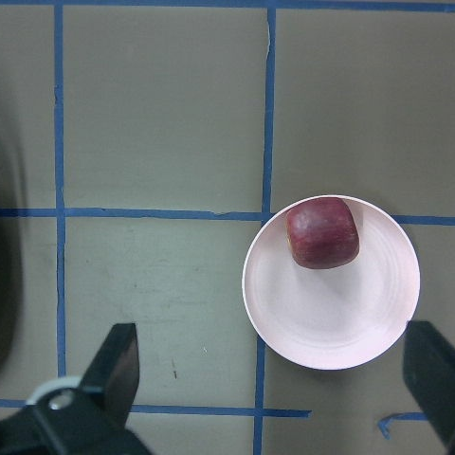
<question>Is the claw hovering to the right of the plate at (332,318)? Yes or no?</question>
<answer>No</answer>
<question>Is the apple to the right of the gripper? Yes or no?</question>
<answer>Yes</answer>
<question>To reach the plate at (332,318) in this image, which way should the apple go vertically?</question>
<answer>Down</answer>
